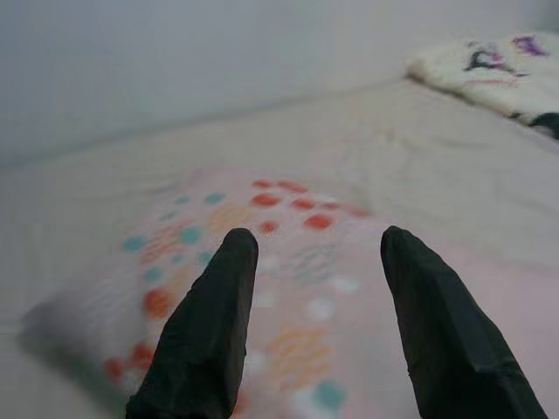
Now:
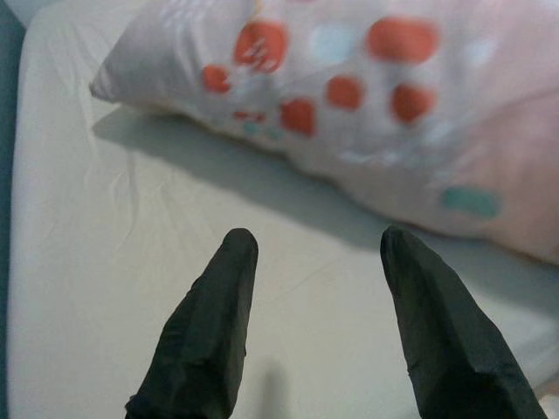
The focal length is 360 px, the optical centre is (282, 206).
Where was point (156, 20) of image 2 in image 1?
[81, 302]
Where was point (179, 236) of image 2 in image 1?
out of view
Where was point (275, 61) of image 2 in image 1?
hidden
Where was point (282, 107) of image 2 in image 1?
hidden
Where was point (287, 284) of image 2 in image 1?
out of view
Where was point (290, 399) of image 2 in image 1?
out of view
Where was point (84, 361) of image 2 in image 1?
out of view
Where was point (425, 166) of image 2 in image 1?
out of view
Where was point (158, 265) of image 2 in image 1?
out of view
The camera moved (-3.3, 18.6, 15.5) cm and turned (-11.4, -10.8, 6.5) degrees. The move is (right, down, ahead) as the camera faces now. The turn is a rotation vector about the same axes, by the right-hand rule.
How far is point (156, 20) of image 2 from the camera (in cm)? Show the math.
In image 1: (81, 302)
Lens distortion: small
Corrected for the turn = (81, 302) rotated by (11.4, 10.8, -6.5) degrees = (174, 240)
Parallax in y = 240 − 20 = 220 px
Pixels from centre = 240 − 206 = 34 px
Depth = (focal length × move down − pixels from centre × move ahead) ÷ parallax = (360 × 18.6 − 34 × 15.5) ÷ 220 = (6696 − 527) ÷ 220 = 6169 ÷ 220 = 28.0 cm
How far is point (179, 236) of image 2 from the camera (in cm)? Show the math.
In image 1: out of view, so can't triangulate
Estimated depth ≈ 30.1 cm
